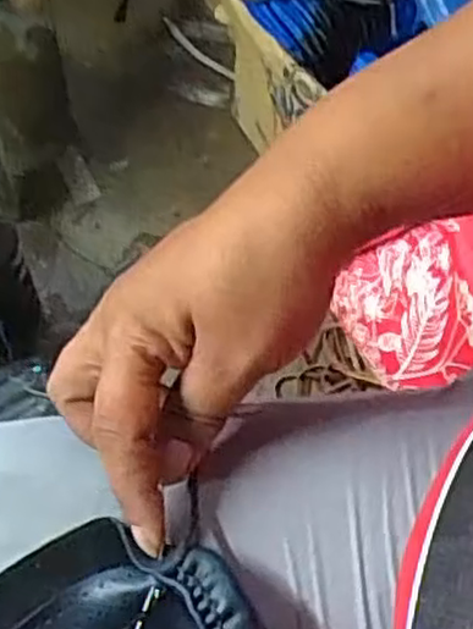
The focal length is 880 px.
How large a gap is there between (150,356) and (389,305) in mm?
304

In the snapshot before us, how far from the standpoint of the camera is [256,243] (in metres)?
0.283

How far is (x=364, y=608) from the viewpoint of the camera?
29.6cm

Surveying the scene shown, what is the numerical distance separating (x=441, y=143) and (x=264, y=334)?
0.081 metres

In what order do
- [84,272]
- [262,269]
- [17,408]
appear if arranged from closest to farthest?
[262,269] → [17,408] → [84,272]

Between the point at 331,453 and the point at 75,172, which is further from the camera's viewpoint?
the point at 75,172

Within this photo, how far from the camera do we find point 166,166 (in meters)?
0.960

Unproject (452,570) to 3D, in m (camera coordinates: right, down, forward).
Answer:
(0.056, 0.066, 0.220)

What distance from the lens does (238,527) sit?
30.6 cm

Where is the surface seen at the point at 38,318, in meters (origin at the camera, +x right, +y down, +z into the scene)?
(-0.193, 0.005, 0.866)

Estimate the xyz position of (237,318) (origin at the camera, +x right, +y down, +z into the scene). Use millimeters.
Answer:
(0, 1, 283)

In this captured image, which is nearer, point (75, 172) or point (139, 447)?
point (139, 447)

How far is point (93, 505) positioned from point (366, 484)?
0.099 m

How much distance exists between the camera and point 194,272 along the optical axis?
285mm

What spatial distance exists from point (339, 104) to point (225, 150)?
0.673 m

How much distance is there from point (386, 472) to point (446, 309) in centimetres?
23.3

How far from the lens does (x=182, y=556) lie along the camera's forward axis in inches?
11.43

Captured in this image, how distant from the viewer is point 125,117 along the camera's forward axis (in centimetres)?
100.0

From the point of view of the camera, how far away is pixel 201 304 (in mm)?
284

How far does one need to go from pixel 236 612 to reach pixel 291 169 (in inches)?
5.69

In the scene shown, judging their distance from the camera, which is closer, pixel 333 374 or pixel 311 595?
pixel 311 595

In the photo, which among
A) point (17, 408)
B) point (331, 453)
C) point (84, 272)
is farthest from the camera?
point (84, 272)

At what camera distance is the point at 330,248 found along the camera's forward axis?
0.940 ft
